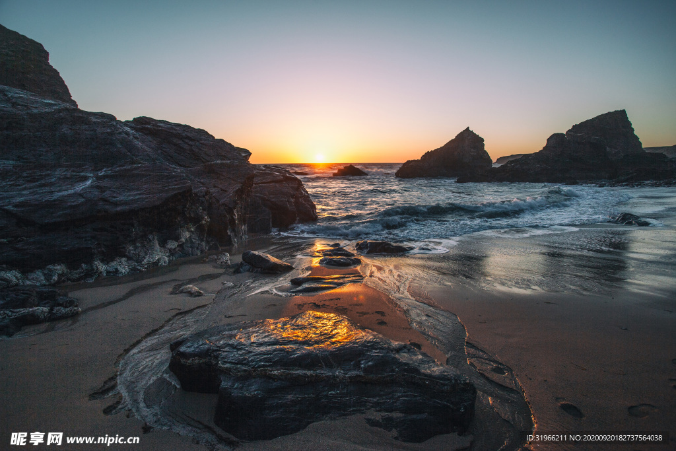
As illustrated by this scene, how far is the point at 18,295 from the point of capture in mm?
2613

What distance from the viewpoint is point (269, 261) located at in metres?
4.11

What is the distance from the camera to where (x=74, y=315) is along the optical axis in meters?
2.62

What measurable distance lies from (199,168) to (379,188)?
15980 millimetres

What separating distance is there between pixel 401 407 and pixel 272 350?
73 centimetres

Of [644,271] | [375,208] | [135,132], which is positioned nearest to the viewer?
[644,271]

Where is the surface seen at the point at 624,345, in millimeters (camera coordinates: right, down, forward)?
(2176, 911, 2234)

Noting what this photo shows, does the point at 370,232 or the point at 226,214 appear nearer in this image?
the point at 226,214

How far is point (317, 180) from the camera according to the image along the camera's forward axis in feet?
101

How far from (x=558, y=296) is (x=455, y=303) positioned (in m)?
1.21

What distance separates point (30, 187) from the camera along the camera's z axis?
12.8 feet

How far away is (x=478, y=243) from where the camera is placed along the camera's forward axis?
6367 mm

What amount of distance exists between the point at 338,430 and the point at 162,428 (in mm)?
866

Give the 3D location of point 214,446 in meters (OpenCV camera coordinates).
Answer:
(-0.56, 1.00, 1.34)

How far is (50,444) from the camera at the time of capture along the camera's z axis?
132 centimetres

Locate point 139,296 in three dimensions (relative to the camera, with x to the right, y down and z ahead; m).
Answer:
(-2.10, 0.75, 3.12)

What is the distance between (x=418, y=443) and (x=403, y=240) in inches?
224

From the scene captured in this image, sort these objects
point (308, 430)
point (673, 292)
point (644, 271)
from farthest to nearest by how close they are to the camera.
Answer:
point (644, 271), point (673, 292), point (308, 430)

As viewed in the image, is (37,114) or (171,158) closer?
(37,114)

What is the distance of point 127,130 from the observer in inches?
251

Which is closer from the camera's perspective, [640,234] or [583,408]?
[583,408]

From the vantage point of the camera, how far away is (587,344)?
2.24 m

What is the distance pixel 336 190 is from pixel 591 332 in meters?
18.1
